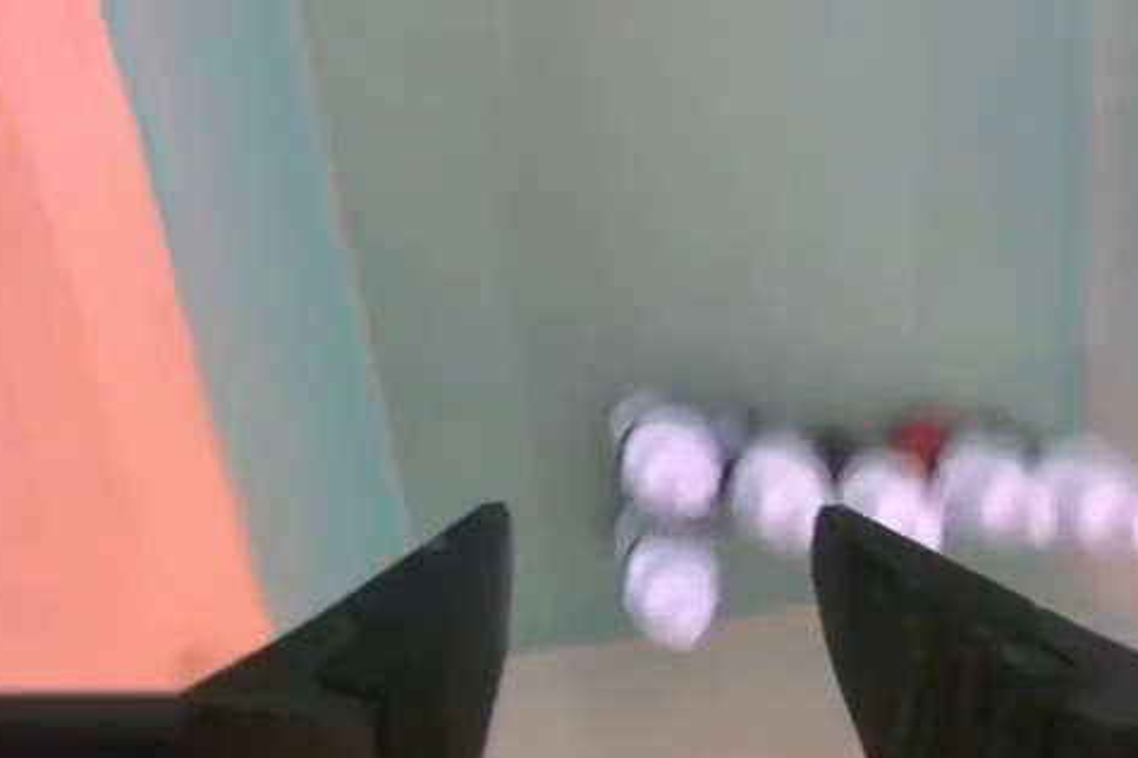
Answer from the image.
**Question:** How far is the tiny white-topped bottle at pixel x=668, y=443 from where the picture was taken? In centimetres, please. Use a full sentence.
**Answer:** From the lens, the tiny white-topped bottle at pixel x=668, y=443 is about 15.2cm away.

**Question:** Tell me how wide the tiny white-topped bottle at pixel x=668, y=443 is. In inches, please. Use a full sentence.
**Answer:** The width of the tiny white-topped bottle at pixel x=668, y=443 is 0.8in.

